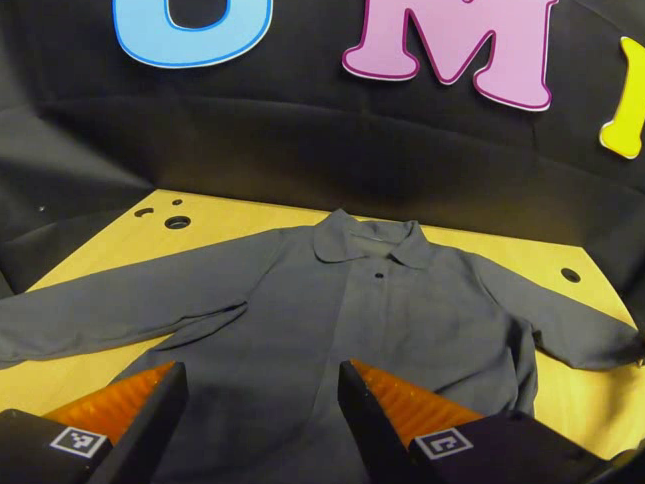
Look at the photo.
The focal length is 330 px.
The depth of the black cloth wall at pixel (x=267, y=148) is 57cm.
The depth of the light wooden table at pixel (x=76, y=377) is 27cm.
The depth of pixel (x=488, y=325) is 42cm.
